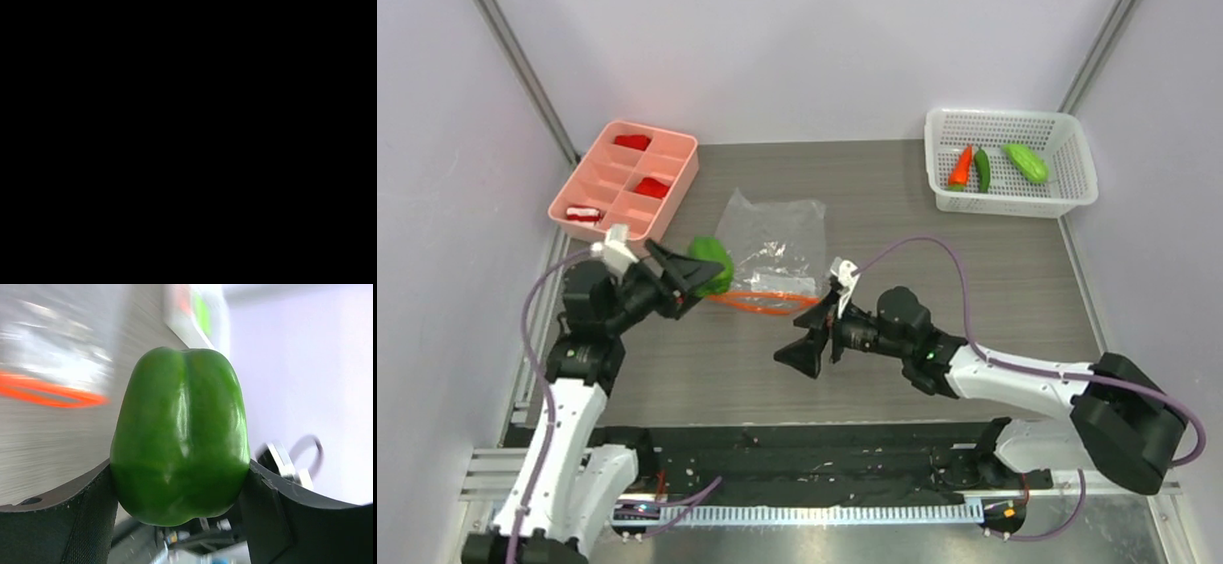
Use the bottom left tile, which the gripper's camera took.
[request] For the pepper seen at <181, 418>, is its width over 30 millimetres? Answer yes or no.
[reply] Yes
